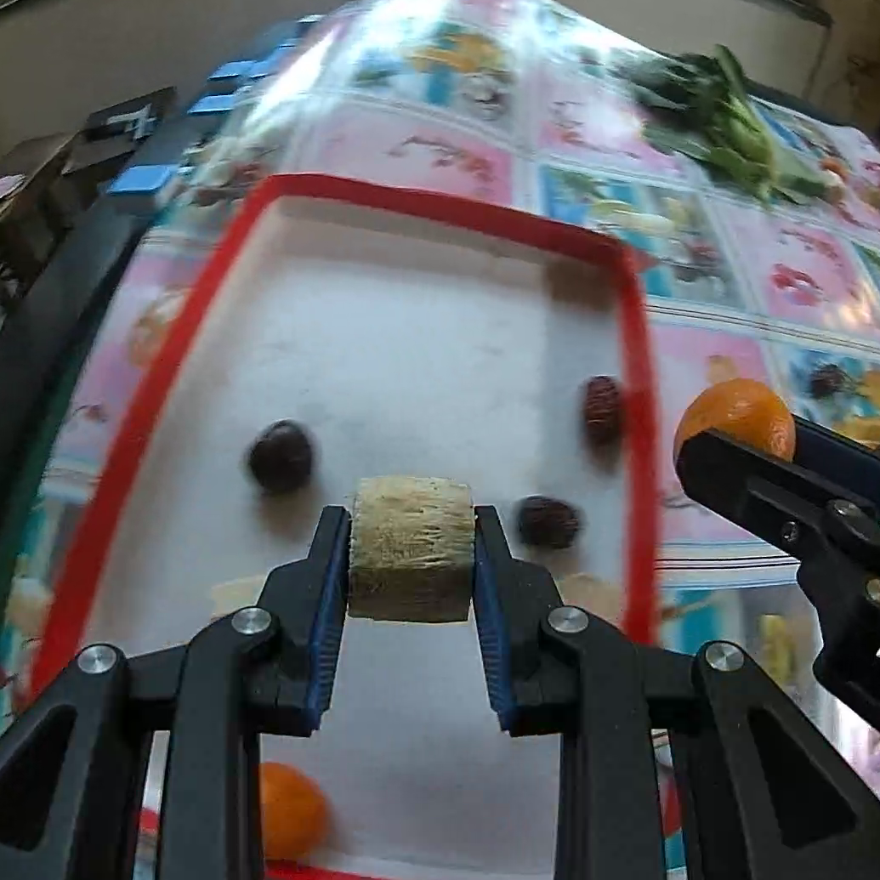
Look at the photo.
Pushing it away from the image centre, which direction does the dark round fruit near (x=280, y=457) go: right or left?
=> left
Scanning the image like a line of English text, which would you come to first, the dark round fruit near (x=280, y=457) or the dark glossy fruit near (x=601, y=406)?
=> the dark round fruit
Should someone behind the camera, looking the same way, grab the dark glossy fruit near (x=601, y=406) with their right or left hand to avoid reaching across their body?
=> right
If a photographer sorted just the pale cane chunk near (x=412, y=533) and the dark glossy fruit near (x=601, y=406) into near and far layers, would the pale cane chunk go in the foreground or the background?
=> the foreground
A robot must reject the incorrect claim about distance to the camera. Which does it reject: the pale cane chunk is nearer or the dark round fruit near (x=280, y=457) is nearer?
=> the dark round fruit is nearer
